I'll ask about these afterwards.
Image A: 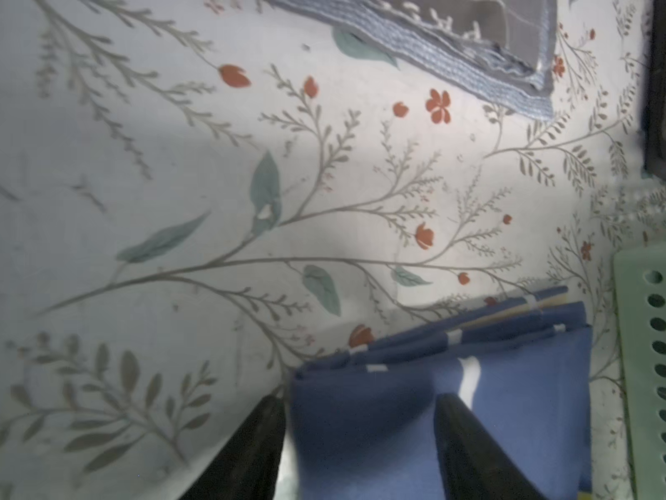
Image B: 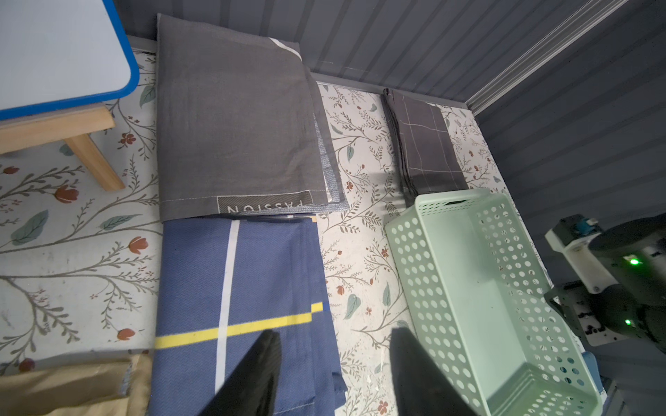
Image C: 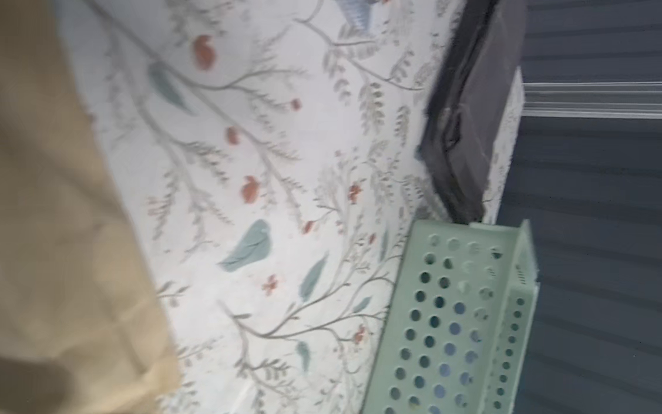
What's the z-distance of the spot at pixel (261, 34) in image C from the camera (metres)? 0.162 meters.
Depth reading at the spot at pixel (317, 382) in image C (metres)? 0.249 meters.
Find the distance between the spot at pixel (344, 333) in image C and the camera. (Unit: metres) 0.272 meters.
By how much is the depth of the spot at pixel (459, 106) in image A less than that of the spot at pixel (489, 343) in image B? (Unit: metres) 0.261 meters.
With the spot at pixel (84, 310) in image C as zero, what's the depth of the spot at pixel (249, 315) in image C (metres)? 0.070 meters.
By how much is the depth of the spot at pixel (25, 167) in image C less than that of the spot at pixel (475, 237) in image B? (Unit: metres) 0.389 meters.
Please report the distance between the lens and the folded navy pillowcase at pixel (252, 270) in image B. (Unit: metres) 0.253 meters.
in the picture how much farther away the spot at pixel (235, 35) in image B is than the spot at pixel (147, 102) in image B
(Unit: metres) 0.058 meters.
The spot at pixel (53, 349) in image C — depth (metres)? 0.106 meters.
